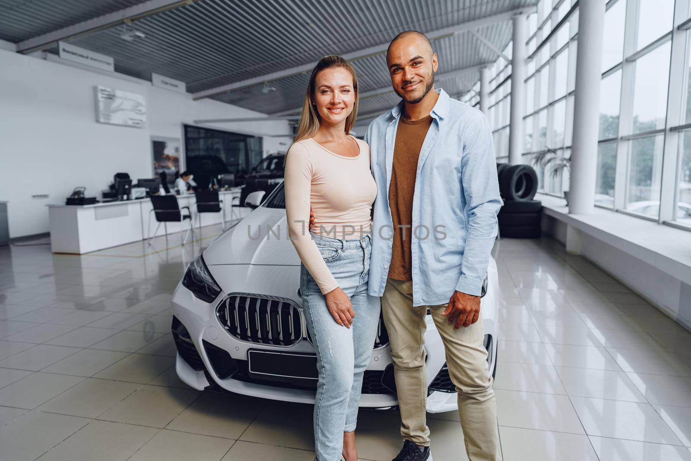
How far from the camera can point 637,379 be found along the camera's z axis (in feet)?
6.94

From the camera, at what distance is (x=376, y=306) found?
135cm

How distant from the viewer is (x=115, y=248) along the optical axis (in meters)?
6.34

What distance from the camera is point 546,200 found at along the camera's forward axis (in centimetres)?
773

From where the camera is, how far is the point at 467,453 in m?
1.36

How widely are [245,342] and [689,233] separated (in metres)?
3.89

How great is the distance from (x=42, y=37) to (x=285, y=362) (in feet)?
28.5

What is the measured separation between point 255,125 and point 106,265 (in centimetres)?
1301

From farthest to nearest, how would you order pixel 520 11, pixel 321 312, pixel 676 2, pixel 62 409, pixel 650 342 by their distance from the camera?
pixel 520 11 > pixel 676 2 > pixel 650 342 > pixel 62 409 > pixel 321 312

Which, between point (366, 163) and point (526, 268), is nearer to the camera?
point (366, 163)

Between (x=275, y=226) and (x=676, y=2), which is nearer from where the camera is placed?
(x=275, y=226)

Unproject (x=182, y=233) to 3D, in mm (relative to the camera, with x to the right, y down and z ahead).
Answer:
(-3022, 48, 7891)

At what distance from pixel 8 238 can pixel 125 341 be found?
5823 mm

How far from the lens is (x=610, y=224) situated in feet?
14.2

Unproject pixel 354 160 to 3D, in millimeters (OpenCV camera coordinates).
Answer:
(26, -203, 1241)

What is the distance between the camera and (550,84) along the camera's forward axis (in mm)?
8492

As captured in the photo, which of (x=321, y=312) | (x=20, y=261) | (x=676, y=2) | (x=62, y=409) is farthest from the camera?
(x=20, y=261)

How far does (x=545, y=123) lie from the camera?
8.91 meters

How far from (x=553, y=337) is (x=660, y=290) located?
1.16 meters

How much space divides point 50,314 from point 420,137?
10.9 ft

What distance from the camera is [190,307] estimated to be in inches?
66.6

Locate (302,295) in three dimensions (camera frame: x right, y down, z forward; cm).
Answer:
(-13, 19, 125)

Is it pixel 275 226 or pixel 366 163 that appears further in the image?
pixel 275 226
